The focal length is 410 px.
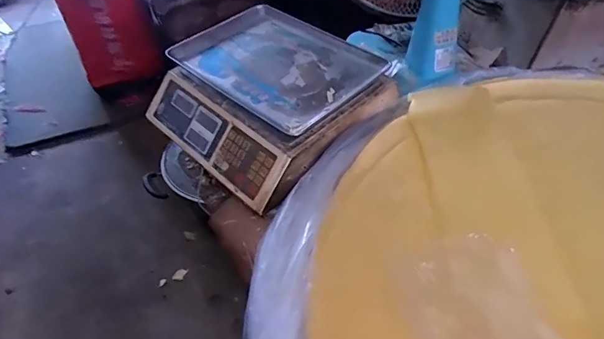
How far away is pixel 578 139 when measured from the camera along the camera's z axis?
65.5 centimetres

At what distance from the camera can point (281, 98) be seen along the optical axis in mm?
653

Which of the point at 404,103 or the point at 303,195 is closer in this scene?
the point at 303,195

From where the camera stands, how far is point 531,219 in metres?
0.538

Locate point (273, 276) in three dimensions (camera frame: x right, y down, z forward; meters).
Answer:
(-0.034, 0.132, 0.501)

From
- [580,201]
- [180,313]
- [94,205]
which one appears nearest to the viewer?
[580,201]

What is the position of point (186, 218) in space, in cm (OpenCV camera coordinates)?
(-39.4, 17.0, 143.9)

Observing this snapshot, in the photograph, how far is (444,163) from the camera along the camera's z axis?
623 mm

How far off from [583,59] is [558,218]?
432mm

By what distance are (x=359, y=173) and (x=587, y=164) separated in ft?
1.193

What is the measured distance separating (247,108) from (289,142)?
3.91 inches

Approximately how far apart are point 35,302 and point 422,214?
1052 mm

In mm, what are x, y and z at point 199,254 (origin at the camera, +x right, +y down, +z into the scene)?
(-278, 233, 1135)

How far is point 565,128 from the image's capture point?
0.673 m

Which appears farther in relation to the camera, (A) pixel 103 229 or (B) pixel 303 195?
(A) pixel 103 229

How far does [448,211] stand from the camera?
0.554 metres

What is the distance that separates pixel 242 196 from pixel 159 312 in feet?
1.912

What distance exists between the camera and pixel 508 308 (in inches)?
17.50

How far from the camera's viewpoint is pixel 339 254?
0.554m

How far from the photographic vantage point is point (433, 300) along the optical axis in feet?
1.553

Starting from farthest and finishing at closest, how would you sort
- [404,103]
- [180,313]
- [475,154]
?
[180,313] → [404,103] → [475,154]

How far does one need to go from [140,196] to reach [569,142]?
1.369 meters
